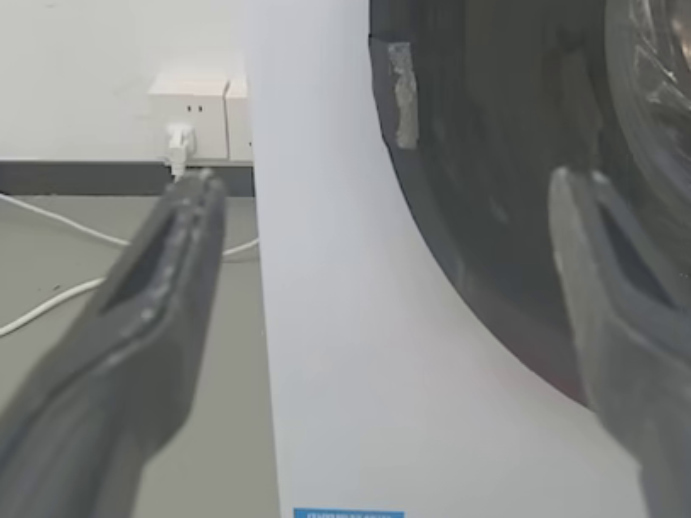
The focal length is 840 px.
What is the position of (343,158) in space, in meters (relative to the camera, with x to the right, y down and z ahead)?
(-0.001, -0.046, 0.382)

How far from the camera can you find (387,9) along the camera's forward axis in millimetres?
311

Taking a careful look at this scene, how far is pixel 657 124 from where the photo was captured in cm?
37.8

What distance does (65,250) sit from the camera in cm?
108.2

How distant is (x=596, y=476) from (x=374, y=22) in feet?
1.08

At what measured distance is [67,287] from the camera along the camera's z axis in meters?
1.01

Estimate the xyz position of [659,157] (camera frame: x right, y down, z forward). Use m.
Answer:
(0.148, -0.048, 0.383)

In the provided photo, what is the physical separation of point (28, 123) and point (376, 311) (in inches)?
32.43

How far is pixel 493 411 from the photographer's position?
0.48m

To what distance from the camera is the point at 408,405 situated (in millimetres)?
484

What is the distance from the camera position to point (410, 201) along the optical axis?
1.183ft

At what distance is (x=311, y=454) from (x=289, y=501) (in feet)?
0.15

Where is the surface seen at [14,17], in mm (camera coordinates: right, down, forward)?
(-403, -293, 1007)

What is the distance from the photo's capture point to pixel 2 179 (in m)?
1.16

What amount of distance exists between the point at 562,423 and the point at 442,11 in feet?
0.89

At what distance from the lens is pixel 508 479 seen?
0.52 metres
